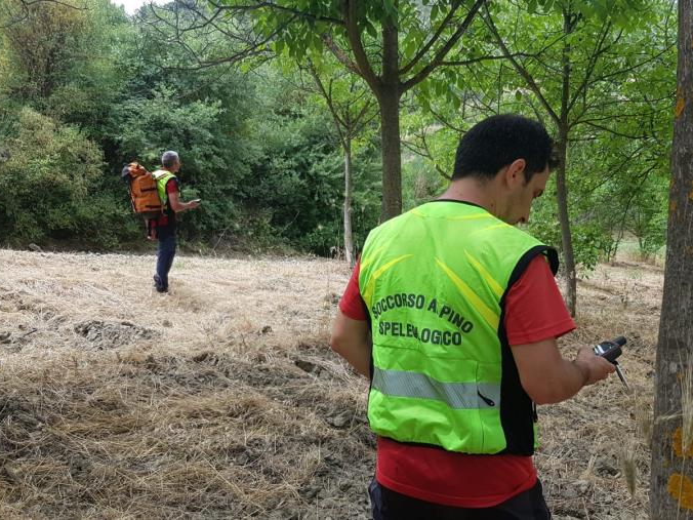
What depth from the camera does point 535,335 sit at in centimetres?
138

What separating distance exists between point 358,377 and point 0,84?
63.5ft

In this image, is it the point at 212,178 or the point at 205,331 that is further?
the point at 212,178

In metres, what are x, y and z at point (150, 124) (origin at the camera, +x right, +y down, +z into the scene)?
(-6.78, -4.69, 21.89)

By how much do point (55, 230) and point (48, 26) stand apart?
6657mm

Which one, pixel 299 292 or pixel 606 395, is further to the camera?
pixel 299 292

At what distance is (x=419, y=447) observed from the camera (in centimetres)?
154

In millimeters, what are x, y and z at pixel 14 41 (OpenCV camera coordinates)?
(-10623, -7019, 20562)

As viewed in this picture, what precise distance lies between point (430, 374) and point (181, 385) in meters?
3.46

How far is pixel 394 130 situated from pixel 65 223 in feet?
58.2

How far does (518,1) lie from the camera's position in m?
6.64

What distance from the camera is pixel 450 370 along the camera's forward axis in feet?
4.87

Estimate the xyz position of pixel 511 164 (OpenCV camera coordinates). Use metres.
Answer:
(0.43, -0.25, 1.57)

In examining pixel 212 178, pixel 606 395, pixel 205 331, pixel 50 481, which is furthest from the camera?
pixel 212 178

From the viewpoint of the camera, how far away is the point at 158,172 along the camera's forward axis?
7.87 metres

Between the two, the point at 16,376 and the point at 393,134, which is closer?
the point at 16,376

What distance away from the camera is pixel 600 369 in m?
1.51

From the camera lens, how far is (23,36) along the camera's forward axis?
68.3 ft

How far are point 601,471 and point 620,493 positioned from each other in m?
0.29

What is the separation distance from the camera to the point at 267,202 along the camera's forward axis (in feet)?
86.2

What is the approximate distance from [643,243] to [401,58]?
14.6 m

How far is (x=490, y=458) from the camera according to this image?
149 cm

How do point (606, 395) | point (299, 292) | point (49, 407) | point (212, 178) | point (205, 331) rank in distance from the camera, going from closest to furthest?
1. point (49, 407)
2. point (606, 395)
3. point (205, 331)
4. point (299, 292)
5. point (212, 178)
